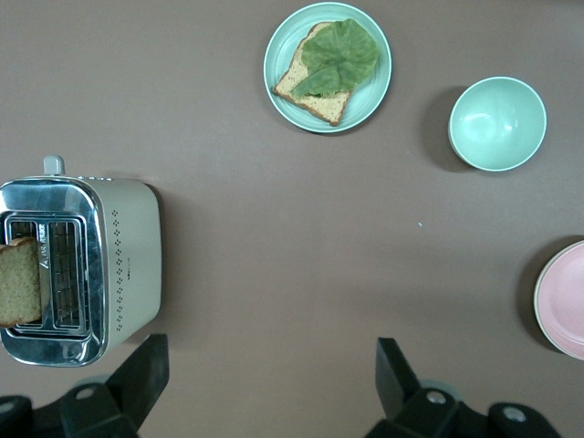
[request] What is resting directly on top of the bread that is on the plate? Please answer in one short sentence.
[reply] A green leaf is resting on top of the bread.
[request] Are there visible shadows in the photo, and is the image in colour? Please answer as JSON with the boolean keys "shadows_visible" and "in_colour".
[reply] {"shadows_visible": true, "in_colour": true}
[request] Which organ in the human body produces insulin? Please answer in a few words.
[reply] The pancreas
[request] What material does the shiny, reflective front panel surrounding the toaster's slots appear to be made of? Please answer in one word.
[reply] Metal
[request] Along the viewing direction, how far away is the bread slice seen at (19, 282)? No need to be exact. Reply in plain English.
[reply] The bread slice seen at (19, 282) has a depth from the camera of 17 inches.
